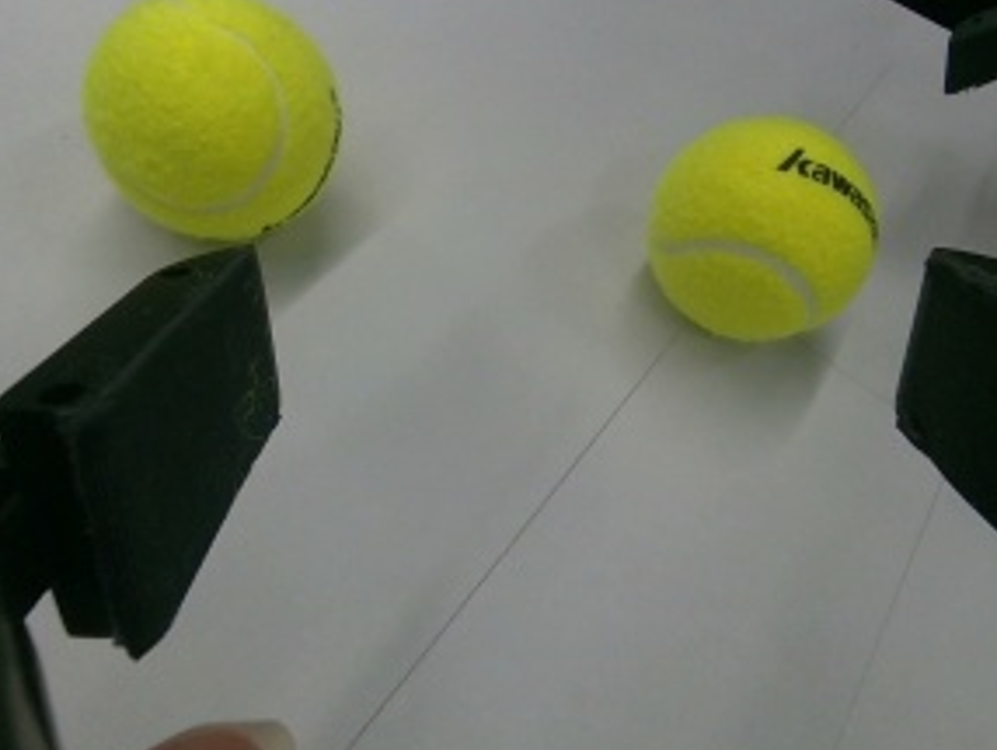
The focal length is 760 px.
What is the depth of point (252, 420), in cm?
9.5
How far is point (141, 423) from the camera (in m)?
0.071
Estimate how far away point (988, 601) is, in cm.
21.4
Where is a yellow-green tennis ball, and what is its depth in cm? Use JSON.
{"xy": [765, 228], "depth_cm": 19.9}
